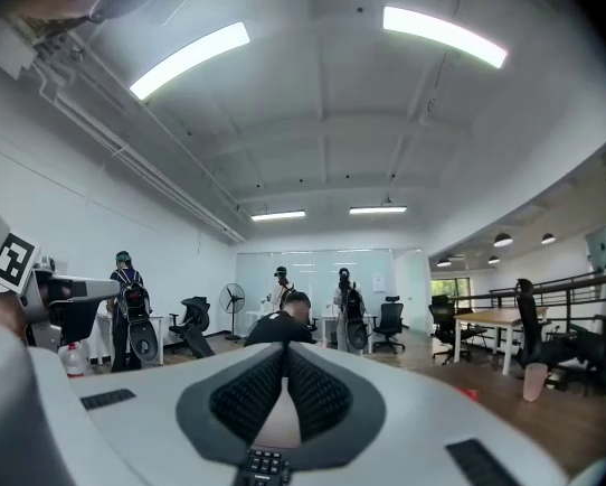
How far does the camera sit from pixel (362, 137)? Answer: 106.7 in.
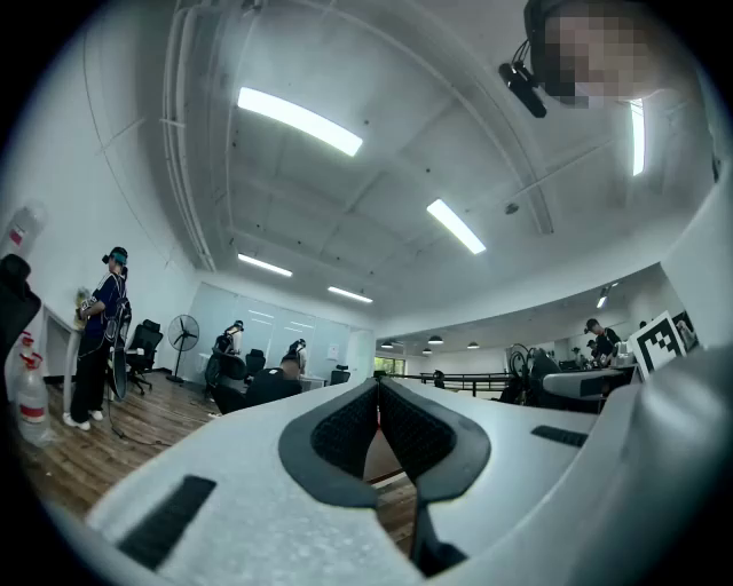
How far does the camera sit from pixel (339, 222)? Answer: 123.4 in.
